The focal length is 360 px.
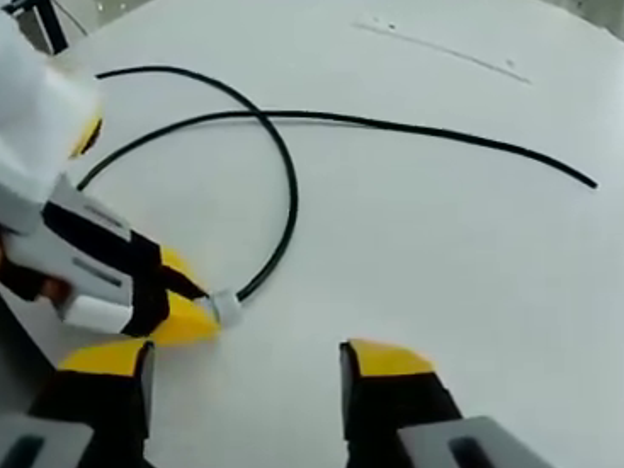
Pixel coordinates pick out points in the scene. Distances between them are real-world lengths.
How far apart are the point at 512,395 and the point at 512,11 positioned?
30.68 inches

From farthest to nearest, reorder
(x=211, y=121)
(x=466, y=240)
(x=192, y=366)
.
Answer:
(x=211, y=121) > (x=466, y=240) > (x=192, y=366)

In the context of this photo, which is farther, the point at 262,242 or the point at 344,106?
the point at 344,106

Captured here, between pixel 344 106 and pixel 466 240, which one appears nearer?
pixel 466 240

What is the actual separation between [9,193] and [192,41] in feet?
1.506

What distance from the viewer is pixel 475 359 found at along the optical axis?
216 mm

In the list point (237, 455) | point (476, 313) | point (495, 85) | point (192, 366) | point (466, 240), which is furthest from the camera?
point (495, 85)

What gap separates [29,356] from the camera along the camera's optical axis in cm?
20.5

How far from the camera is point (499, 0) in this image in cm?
63.0

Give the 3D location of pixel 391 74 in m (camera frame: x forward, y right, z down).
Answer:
(0.401, 0.104, -0.191)

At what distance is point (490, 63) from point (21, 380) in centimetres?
64.4

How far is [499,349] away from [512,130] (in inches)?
9.89

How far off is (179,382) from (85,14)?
2.168 m

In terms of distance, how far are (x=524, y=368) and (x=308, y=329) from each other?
0.526ft

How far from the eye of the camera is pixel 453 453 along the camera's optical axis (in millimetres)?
60

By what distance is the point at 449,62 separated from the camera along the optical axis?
427 millimetres

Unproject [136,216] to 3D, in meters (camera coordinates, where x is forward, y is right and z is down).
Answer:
(0.274, -0.146, -0.012)

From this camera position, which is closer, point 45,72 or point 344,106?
point 45,72

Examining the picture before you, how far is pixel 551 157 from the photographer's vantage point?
0.328 meters

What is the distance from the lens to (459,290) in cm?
24.6

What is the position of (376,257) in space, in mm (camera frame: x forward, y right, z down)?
(261, 48, 18)

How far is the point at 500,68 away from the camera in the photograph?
1.405 feet

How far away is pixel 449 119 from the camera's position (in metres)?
0.354
